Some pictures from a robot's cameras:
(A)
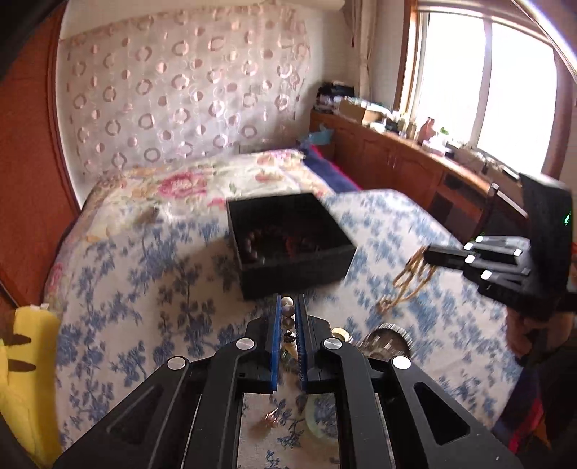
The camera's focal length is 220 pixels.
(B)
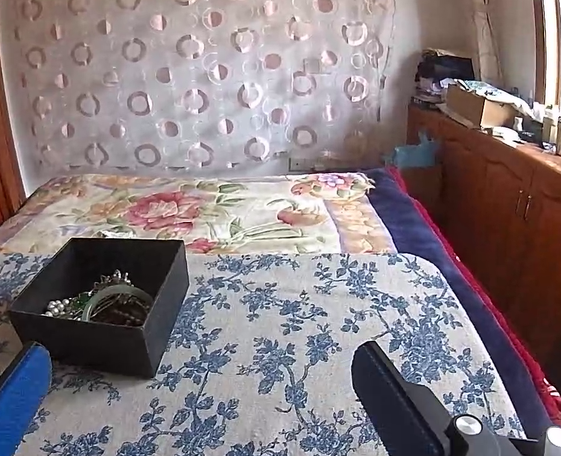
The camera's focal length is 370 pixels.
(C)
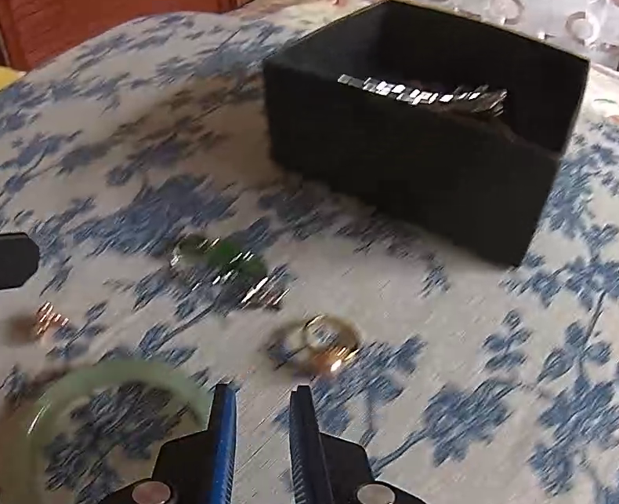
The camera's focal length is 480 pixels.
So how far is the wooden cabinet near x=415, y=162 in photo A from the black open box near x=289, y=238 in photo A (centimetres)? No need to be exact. 134 centimeters
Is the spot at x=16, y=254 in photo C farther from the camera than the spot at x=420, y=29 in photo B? no
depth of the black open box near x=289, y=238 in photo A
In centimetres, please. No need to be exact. 30 centimeters
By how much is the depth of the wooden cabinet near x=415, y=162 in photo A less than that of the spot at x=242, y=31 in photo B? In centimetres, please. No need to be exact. 66 centimeters
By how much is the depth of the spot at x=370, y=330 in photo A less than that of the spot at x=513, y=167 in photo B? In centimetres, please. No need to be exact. 105 centimeters
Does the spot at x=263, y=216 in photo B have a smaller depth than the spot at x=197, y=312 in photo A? no
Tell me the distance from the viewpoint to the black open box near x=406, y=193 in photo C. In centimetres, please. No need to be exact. 20 centimeters
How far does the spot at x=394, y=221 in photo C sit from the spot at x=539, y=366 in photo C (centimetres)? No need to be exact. 9 centimeters
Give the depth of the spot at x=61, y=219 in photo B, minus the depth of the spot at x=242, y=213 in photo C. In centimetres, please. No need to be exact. 89 centimeters
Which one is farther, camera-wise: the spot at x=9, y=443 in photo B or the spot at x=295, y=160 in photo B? the spot at x=295, y=160 in photo B
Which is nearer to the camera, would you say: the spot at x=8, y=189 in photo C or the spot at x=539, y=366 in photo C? the spot at x=539, y=366 in photo C
